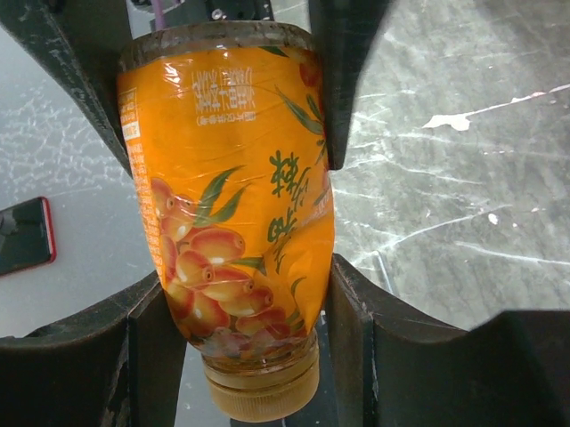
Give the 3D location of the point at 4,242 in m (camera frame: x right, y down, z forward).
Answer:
(-0.327, 0.034, 0.440)

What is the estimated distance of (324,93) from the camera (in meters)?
0.106

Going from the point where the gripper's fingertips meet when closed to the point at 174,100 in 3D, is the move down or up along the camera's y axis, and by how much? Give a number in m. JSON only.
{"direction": "up", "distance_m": 0.045}

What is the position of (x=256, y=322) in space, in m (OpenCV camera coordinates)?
(-0.008, 0.029, 0.104)

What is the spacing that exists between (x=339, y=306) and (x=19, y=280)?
46.3 cm

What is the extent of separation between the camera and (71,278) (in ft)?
1.356

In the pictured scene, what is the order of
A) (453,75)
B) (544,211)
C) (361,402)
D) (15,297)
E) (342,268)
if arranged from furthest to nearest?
(15,297) → (453,75) → (544,211) → (342,268) → (361,402)

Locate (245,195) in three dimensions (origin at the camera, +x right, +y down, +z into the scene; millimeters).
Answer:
(-10, -4, 94)

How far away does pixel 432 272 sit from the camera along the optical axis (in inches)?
12.09

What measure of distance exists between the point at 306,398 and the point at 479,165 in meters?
0.246

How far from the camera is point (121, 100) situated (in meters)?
0.100

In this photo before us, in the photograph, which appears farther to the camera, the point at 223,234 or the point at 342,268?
the point at 342,268

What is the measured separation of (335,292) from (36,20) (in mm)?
100

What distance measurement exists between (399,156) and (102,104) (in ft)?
0.862

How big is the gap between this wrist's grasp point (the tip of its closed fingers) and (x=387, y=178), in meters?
0.202

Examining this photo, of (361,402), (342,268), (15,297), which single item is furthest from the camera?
(15,297)

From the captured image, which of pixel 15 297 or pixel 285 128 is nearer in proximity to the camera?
pixel 285 128

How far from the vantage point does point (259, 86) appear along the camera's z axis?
92 millimetres

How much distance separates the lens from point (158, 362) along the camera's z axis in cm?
10.1

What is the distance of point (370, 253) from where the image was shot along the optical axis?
1.058 feet

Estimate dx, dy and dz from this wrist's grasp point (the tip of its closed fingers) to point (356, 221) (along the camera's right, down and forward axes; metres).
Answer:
(0.069, -0.011, 0.178)

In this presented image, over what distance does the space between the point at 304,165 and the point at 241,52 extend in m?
0.032

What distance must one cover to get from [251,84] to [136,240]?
0.336m

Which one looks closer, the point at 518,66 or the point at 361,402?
the point at 361,402

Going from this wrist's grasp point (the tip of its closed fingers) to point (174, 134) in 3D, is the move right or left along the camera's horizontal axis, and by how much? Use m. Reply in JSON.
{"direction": "left", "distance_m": 0.018}

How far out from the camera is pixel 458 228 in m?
0.303

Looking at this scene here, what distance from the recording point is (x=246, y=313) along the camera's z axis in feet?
0.334
